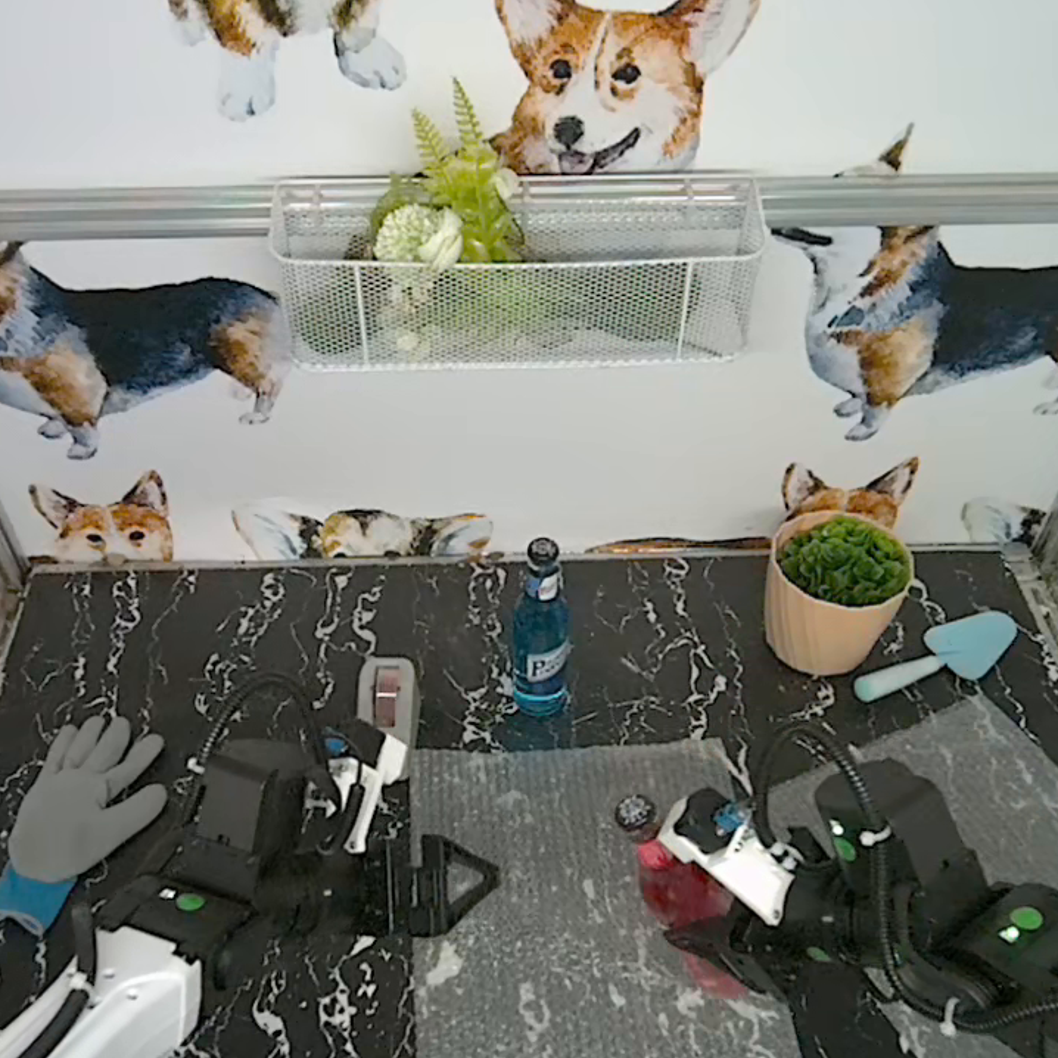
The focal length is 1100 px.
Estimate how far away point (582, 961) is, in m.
0.934
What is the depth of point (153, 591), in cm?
122.8
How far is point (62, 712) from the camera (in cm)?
111.3
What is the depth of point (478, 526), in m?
1.260
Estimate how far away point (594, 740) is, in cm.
108.6
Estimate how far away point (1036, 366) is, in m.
1.109
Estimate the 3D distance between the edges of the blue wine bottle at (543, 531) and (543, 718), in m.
0.210
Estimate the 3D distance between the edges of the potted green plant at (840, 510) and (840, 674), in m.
0.164
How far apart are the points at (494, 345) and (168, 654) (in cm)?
49.4
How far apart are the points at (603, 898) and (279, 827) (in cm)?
39.3
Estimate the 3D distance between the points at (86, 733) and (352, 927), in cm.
46.7
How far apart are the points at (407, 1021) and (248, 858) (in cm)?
31.8
